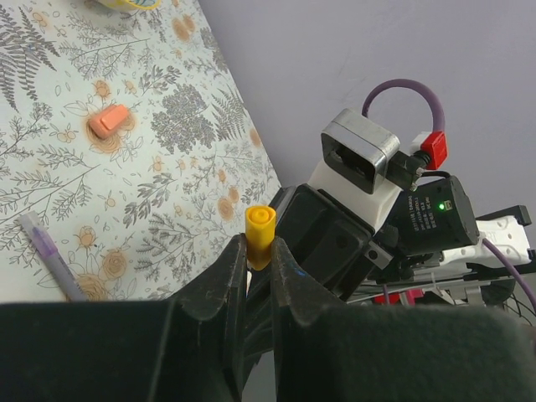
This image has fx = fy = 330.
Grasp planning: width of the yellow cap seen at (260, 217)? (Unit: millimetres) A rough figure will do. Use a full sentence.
Width-wise, the yellow cap seen at (260, 217) comes in at 11 mm.
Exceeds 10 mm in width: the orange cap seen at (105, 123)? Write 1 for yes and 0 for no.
1
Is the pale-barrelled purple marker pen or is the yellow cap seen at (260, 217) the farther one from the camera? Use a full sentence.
Measured from the camera, the farther of the pale-barrelled purple marker pen and the yellow cap seen at (260, 217) is the pale-barrelled purple marker pen.
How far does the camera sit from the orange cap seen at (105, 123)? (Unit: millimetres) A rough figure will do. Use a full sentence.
Along the camera's viewing axis, the orange cap seen at (105, 123) is 340 mm out.
